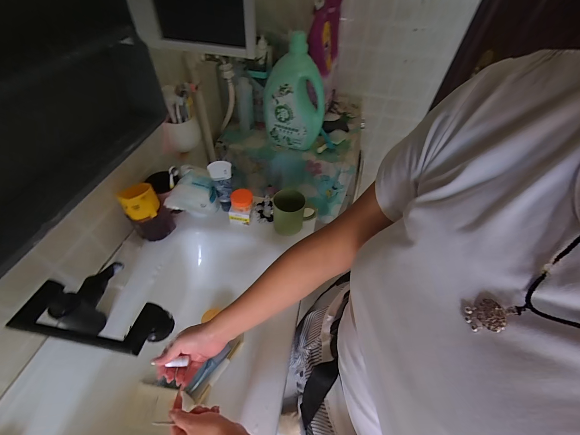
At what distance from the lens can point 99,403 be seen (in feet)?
1.68

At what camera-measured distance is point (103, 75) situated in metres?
0.47

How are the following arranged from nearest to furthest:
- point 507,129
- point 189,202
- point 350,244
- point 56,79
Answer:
point 507,129 → point 350,244 → point 56,79 → point 189,202

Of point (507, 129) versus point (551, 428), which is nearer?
point (551, 428)

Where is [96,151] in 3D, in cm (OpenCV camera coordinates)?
(-37.3, -12.7, 48.6)

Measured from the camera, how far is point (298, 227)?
0.70 m

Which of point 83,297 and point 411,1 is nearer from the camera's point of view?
point 83,297

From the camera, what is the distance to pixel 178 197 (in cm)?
63.4

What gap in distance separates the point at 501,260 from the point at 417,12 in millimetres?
1252

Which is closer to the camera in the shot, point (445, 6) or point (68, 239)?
point (68, 239)

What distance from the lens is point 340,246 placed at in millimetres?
349

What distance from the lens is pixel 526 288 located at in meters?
0.14

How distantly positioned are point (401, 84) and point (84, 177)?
1327 mm

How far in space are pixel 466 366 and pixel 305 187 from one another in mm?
936

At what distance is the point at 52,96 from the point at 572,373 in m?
0.68

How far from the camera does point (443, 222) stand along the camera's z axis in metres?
0.19

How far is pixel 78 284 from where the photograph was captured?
21.01 inches

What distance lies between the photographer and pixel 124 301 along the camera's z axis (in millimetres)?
571

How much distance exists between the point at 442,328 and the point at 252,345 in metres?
0.49

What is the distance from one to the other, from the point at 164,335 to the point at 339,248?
312mm

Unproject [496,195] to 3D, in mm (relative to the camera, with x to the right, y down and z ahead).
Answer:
(138, -15, 168)

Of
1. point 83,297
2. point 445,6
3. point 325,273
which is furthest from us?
point 445,6

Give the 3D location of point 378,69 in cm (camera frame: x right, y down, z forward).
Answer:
(42.7, -71.9, 122.5)
